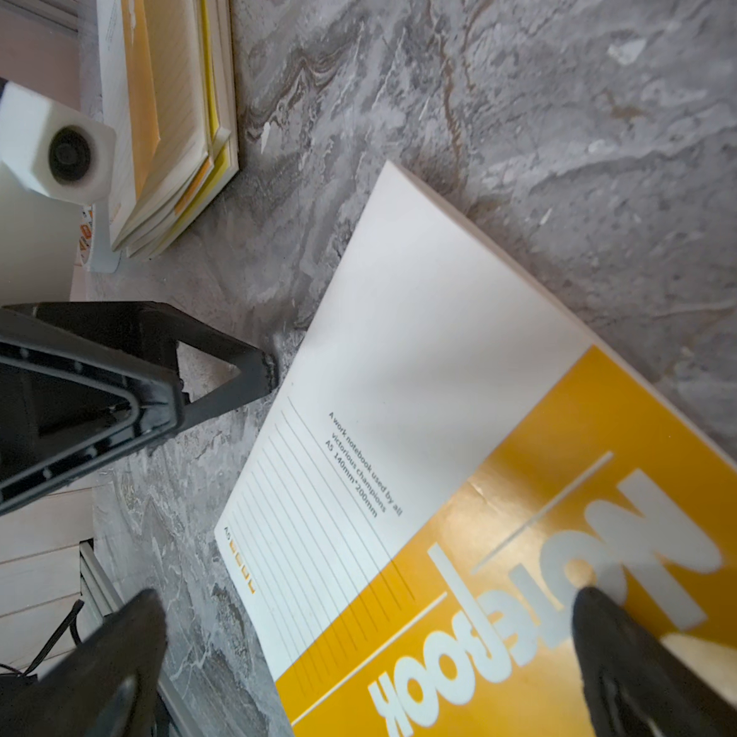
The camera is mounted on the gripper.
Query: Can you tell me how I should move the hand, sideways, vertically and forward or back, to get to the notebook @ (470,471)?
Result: 0.026 metres to the right, 0.011 metres up, 0.034 metres forward
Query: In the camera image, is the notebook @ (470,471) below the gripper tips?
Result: no
